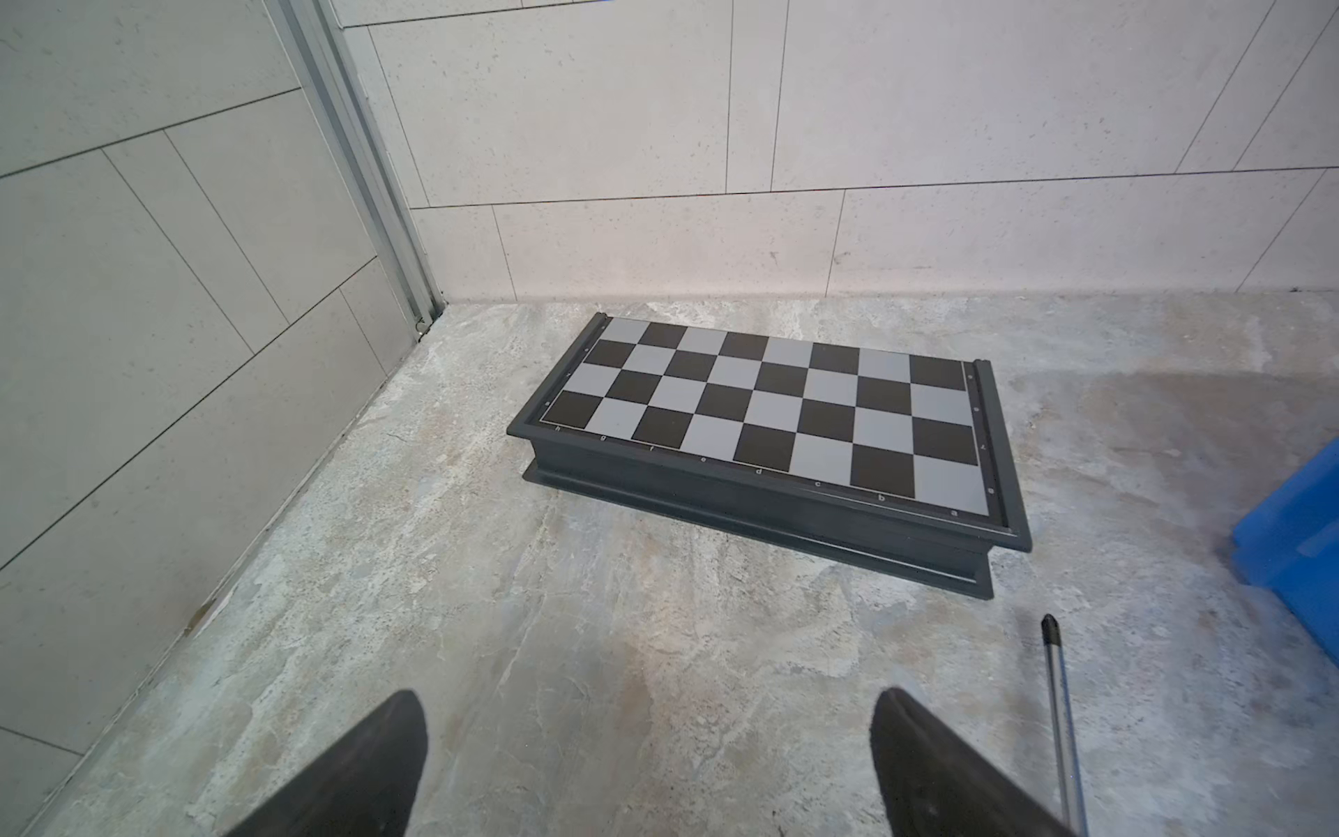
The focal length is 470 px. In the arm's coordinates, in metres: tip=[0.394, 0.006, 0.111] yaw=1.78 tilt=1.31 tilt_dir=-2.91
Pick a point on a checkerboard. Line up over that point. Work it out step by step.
Checkerboard: pixel (862, 423)
Going straight down, the gripper lands at: (677, 827)
Error right in the picture ≈ 0.103 m
Error up in the picture ≈ 0.143 m
Picture right, in the arm's axes = (cos(yaw), sin(yaw)) = (cos(1.78), sin(1.78)) = (-0.208, 0.978)
Picture up, in the arm's axes = (-sin(yaw), cos(yaw)) = (-0.978, -0.208)
Move = error right · picture right + error up · picture up = 0.103 · (-0.208, 0.978) + 0.143 · (-0.978, -0.208) = (-0.161, 0.071) m
Target = tip + move = (0.394, 0.006) + (-0.161, 0.071) = (0.233, 0.077) m
Distance to move = √((-0.161)² + 0.071²) = 0.176 m
Lined up to begin with (within 0.02 m)? 0.176 ≥ 0.02, so no
